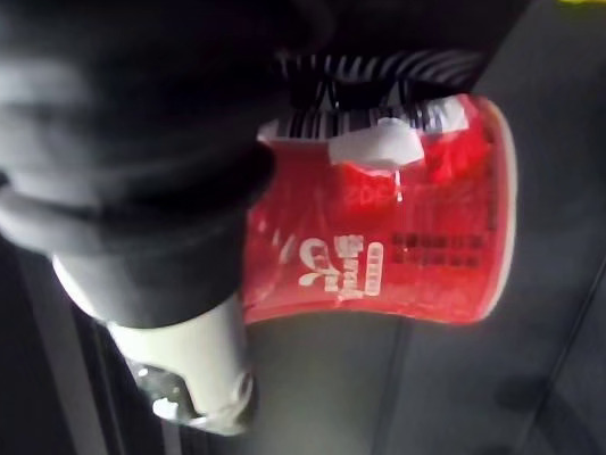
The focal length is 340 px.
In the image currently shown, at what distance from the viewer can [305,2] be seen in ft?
0.192

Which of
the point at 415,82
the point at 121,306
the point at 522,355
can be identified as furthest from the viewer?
the point at 522,355

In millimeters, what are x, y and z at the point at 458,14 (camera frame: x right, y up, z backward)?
(32, 44, -73)

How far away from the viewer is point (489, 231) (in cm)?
8.1

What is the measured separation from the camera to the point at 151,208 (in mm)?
52

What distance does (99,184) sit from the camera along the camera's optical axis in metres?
0.050

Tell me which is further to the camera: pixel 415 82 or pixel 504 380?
pixel 504 380

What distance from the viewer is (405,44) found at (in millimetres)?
77

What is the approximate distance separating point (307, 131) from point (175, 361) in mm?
60

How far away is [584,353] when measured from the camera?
14.45 inches

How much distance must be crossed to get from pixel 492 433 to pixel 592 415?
5.10 inches

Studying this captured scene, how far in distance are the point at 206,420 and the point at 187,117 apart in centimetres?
6.7

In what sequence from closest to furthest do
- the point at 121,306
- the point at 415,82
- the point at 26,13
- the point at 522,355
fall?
the point at 26,13 < the point at 121,306 < the point at 415,82 < the point at 522,355

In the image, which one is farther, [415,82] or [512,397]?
[512,397]

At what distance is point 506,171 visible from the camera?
0.080m

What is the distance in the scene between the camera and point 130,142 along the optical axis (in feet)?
0.151

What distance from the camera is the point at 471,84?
9.1 cm

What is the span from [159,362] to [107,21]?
5.9 centimetres

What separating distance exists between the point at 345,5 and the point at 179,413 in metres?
0.091

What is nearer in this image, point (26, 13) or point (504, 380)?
point (26, 13)

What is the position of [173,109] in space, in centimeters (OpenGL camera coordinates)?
(-1.8, 1.6, -4.8)

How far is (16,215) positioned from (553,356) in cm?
50.2

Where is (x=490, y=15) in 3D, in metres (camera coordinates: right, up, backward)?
(0.039, 0.044, -0.074)
